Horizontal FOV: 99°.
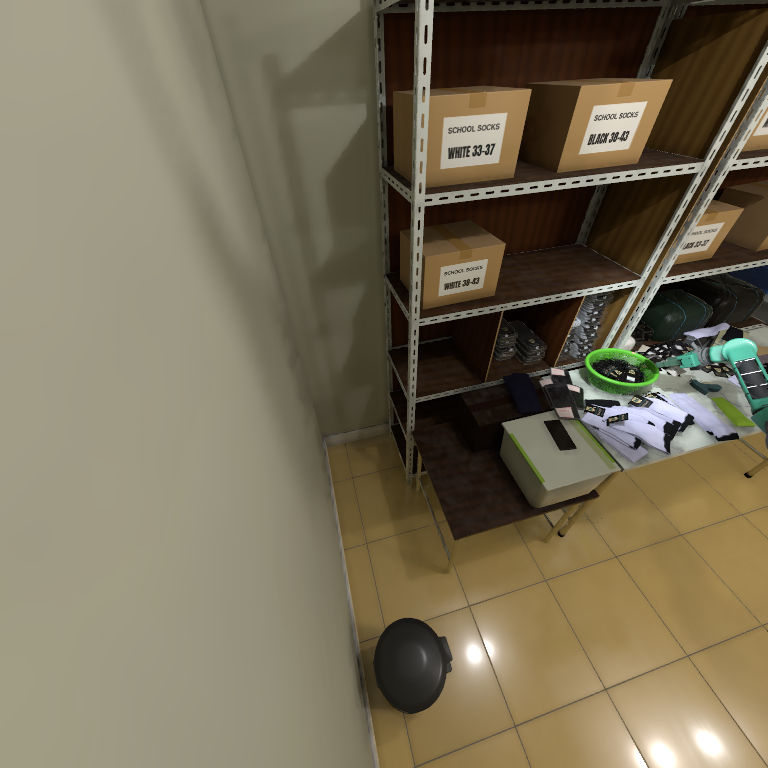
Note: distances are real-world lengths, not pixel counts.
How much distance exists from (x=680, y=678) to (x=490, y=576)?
0.78 meters

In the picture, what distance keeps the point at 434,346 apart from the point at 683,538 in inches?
64.70

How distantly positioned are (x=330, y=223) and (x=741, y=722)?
8.091 ft

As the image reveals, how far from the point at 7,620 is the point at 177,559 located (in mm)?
115

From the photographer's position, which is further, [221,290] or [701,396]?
[701,396]

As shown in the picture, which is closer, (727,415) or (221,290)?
(221,290)

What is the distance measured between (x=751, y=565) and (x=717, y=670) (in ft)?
1.93

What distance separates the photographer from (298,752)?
15.14 inches

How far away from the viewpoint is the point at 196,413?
11.82 inches

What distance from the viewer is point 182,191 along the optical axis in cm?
39.2

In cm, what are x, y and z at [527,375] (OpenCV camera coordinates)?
(67.5, -4.0, 154.0)

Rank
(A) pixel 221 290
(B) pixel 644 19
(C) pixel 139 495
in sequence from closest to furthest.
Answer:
(C) pixel 139 495 < (A) pixel 221 290 < (B) pixel 644 19

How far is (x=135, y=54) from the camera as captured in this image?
1.099ft

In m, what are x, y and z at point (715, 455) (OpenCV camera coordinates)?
(2.080, 0.449, 2.053)

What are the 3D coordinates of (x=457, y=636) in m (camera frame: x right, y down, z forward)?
(0.327, 1.122, 1.455)

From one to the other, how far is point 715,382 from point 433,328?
1.30 meters

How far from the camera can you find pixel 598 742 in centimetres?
121.6

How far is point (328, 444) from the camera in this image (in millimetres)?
2186

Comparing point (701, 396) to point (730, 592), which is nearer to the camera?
point (701, 396)

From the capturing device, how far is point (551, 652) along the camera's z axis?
1.40 metres

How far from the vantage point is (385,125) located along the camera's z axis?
3.568ft

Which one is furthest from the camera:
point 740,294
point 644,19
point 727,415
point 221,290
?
point 740,294

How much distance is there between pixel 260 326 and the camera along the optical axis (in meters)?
0.73
